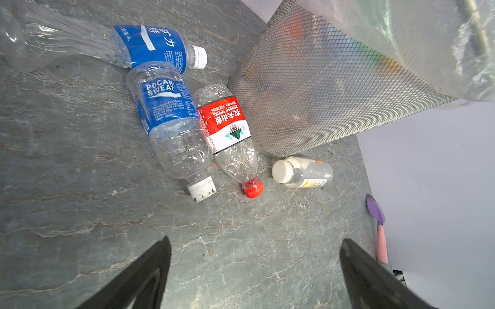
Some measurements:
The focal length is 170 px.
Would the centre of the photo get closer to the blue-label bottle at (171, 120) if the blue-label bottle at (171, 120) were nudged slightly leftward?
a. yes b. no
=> b
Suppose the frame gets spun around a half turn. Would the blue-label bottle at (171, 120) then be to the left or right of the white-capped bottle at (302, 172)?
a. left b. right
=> b
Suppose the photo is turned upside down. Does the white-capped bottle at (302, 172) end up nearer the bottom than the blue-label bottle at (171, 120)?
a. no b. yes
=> a
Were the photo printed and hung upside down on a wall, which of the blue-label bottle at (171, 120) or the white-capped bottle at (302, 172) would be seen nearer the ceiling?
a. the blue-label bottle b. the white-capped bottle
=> b
